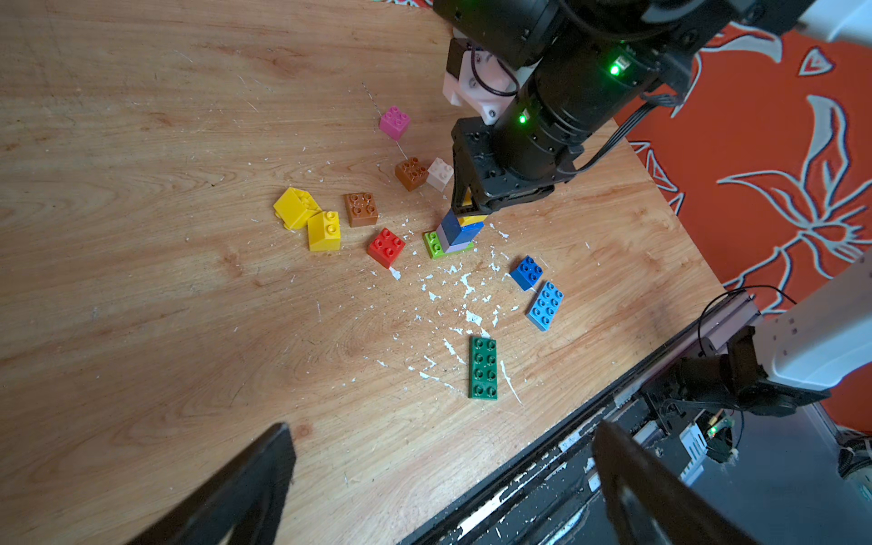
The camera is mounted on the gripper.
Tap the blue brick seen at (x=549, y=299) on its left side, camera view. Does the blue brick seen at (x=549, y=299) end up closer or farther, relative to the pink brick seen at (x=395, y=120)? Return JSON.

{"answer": "farther"}

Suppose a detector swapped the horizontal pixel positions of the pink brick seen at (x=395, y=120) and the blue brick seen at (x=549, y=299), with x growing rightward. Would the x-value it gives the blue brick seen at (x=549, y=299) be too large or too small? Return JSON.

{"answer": "too small"}

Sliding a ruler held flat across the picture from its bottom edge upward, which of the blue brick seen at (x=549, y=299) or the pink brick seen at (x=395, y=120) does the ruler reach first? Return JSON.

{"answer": "the blue brick"}

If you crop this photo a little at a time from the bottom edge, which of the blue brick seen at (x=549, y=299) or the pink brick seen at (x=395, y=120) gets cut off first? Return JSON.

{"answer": "the blue brick"}

